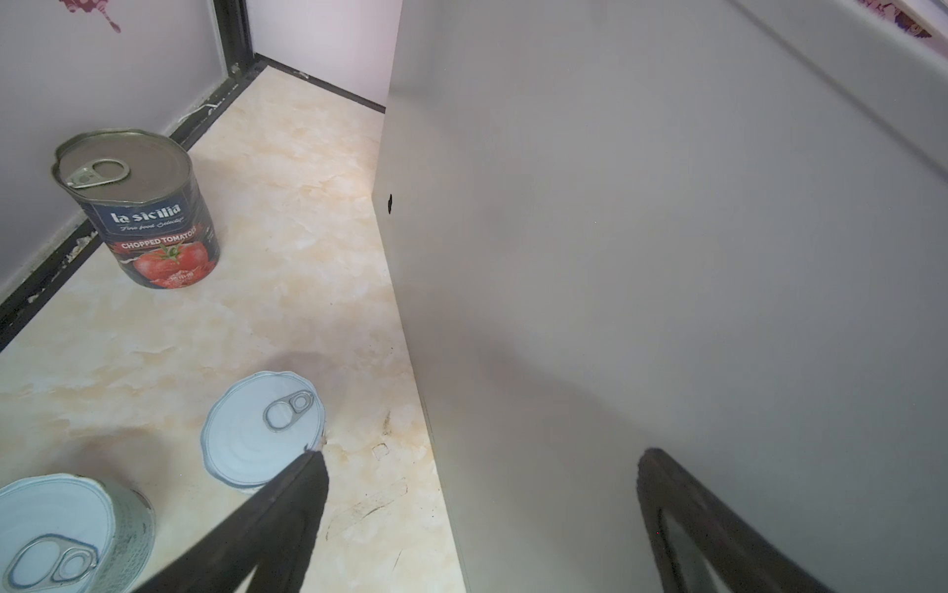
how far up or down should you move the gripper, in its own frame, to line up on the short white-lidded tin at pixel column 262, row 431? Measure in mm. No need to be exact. down by 102
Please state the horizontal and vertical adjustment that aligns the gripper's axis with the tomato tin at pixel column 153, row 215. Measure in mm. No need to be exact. left by 241; up by 18
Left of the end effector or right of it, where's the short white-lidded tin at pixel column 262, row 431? left
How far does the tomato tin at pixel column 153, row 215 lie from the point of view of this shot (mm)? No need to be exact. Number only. 246
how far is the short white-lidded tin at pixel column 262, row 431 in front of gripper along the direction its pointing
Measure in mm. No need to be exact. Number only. 102
